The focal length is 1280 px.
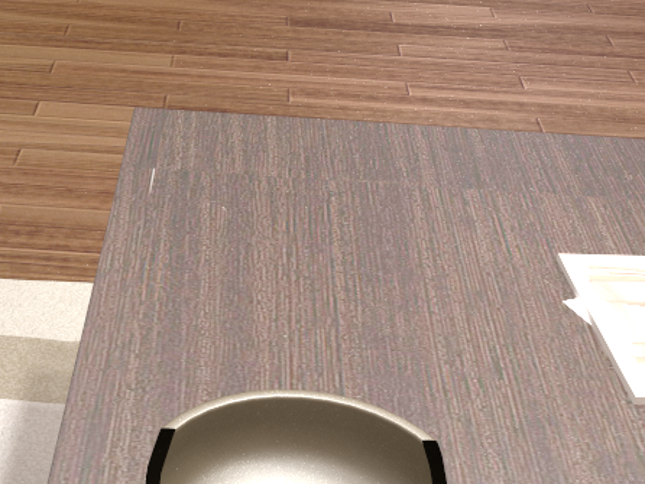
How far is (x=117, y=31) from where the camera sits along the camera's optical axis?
336 centimetres

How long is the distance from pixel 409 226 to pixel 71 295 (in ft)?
3.33

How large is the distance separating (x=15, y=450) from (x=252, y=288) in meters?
0.77

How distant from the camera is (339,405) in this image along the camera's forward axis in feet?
2.96

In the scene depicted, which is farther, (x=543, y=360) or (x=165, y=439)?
(x=543, y=360)

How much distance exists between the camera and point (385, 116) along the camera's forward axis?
3.02m

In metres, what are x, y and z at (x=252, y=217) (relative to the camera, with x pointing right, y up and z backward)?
(-0.07, 0.02, -1.31)

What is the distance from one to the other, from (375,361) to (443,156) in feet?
1.43

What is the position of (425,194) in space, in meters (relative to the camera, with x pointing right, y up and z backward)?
(0.11, 0.05, -1.39)

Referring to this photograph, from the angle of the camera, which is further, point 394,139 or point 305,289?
point 394,139

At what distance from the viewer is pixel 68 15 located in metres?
3.44

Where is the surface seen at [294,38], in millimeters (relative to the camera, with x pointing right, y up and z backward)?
(-78, 528, -3420)

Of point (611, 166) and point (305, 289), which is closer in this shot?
point (305, 289)

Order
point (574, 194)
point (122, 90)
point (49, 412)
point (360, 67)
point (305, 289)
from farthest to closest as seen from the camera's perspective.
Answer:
point (360, 67), point (122, 90), point (49, 412), point (574, 194), point (305, 289)

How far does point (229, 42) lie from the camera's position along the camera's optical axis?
11.0ft

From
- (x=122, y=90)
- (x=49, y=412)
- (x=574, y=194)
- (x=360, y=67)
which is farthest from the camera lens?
(x=360, y=67)

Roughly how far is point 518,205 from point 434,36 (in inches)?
86.1

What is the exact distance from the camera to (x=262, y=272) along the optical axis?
1213mm

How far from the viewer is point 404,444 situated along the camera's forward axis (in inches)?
34.9

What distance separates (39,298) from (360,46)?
1485 millimetres

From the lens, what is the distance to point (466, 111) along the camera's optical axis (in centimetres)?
308

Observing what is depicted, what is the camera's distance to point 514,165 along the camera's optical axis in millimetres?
1476

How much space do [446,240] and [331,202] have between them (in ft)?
0.42
